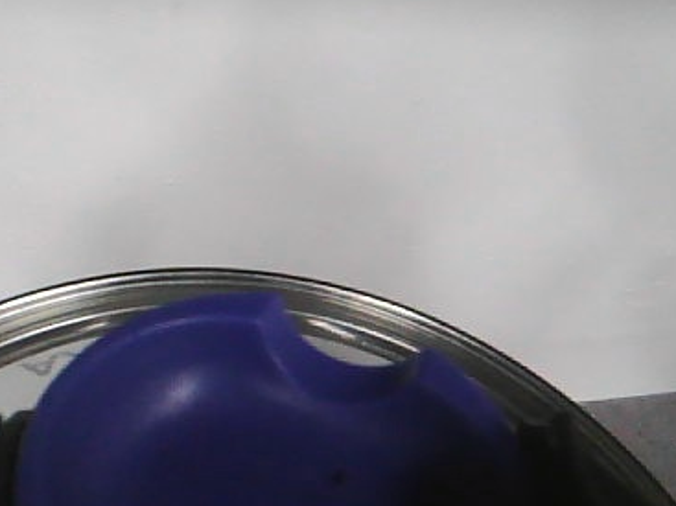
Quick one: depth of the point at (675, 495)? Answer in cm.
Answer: About 48.4 centimetres.
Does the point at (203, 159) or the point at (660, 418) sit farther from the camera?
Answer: The point at (660, 418).
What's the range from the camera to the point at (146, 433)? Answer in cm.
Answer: About 10.2 centimetres.
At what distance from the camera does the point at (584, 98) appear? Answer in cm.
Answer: About 39.0 centimetres.
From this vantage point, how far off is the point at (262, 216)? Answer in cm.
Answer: About 37.4 centimetres.
